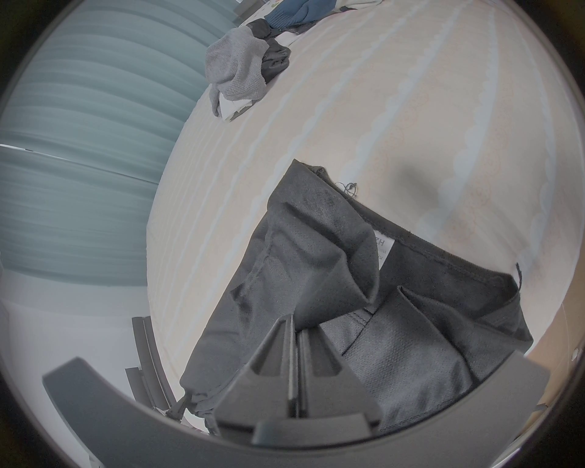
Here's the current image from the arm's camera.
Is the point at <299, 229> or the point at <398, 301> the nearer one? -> point at <398, 301>
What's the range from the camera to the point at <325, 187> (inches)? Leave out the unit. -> 5.1
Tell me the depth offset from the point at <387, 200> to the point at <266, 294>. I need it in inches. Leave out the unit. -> 1.6
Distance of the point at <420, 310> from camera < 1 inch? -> no
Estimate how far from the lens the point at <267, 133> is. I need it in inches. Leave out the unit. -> 7.8
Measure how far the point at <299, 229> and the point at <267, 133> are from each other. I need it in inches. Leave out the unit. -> 6.3
